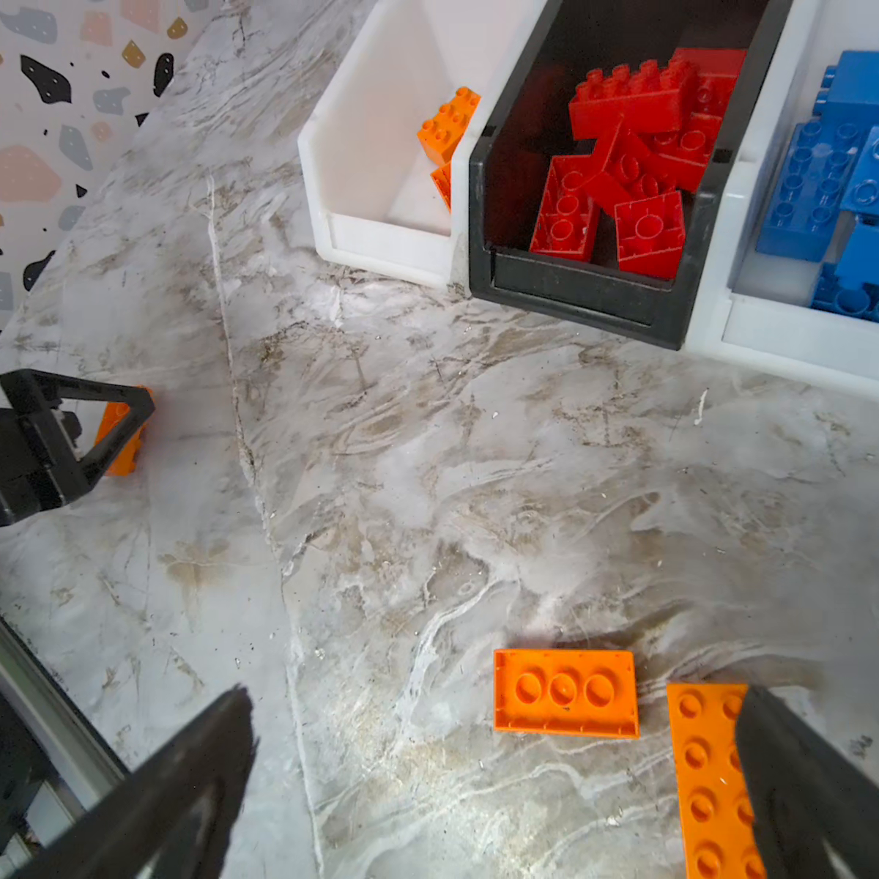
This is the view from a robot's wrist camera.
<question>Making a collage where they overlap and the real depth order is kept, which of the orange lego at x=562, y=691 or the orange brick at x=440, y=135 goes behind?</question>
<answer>the orange brick</answer>
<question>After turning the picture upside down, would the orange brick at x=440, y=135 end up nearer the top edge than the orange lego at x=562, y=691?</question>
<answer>no</answer>
